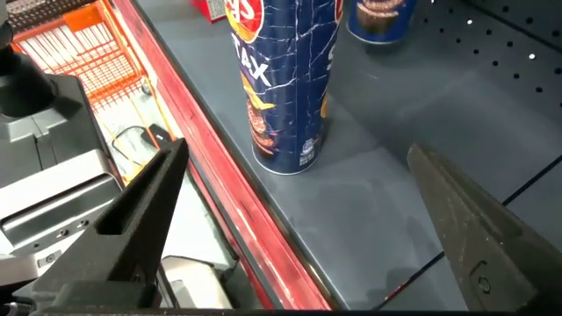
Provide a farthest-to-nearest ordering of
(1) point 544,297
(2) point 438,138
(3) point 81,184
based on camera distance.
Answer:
(3) point 81,184, (2) point 438,138, (1) point 544,297

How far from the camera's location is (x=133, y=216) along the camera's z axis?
8.3cm

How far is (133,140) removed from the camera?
1.423 metres

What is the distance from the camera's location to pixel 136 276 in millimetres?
77

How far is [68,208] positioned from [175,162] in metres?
0.394

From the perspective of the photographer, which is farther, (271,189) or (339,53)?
(339,53)

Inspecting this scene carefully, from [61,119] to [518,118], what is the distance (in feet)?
2.039

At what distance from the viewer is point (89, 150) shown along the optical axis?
0.428 m

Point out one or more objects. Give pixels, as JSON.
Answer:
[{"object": "red shelf lip", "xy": [227, 202]}, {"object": "orange cart", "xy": [71, 53]}]

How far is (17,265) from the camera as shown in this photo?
0.327 metres

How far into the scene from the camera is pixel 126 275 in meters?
0.071

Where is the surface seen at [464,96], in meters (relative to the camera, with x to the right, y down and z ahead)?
(0.204, -0.070, 0.318)

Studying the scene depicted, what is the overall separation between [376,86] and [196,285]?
2.686ft

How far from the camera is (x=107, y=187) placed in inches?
16.14

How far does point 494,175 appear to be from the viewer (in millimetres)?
268

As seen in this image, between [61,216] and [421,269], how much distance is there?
44.8 centimetres

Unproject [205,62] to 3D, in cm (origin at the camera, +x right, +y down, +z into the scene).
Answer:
(-10.3, -12.9, 38.1)

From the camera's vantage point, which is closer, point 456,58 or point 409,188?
point 409,188
